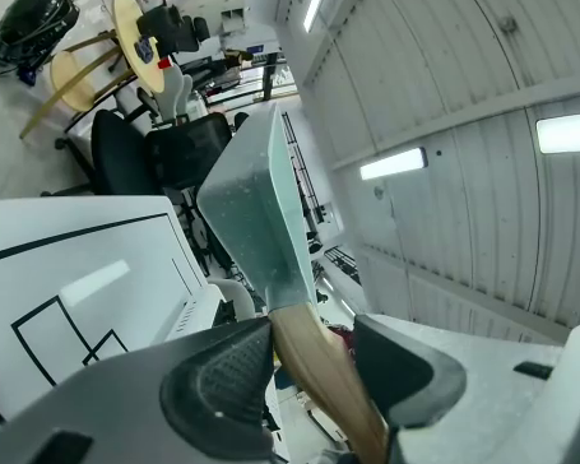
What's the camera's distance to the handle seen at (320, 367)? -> The handle seen at (320, 367) appears at a camera distance of 3.0 in.
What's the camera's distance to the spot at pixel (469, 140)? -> The spot at pixel (469, 140) appears at a camera distance of 45.8 in.
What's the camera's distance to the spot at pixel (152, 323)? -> The spot at pixel (152, 323) appears at a camera distance of 10.9 in.
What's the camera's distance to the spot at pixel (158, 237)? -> The spot at pixel (158, 237) appears at a camera distance of 15.8 in.
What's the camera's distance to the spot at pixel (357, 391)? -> The spot at pixel (357, 391) appears at a camera distance of 2.7 in.
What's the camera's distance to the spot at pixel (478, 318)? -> The spot at pixel (478, 318) appears at a camera distance of 63.1 in.
